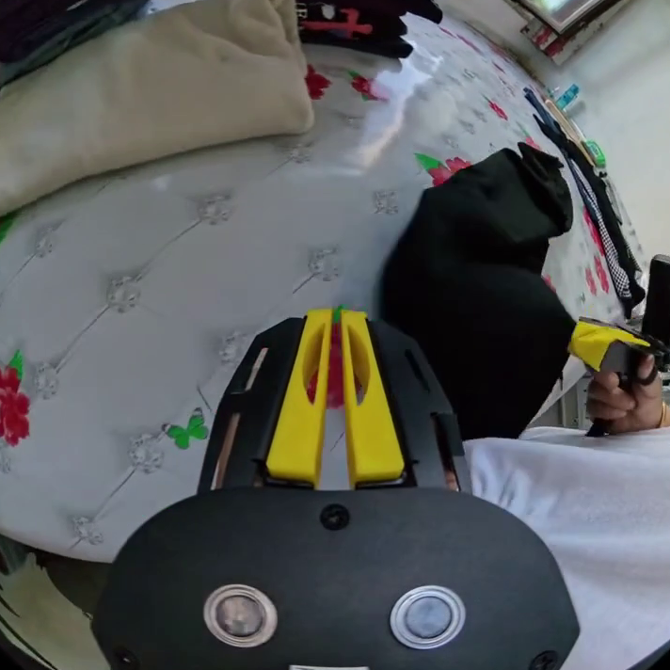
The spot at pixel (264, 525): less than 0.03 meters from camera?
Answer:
No.
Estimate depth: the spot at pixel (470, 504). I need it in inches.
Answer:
Roughly 1.9 inches.
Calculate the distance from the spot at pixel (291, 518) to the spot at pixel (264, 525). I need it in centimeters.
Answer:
Looks like 0.6 centimeters.
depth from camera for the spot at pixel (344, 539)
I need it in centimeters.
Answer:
Around 4.5 centimeters.
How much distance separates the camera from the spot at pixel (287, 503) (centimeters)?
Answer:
Looks like 5.1 centimeters.
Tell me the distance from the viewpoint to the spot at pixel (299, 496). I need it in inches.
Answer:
I'd estimate 2.1 inches.
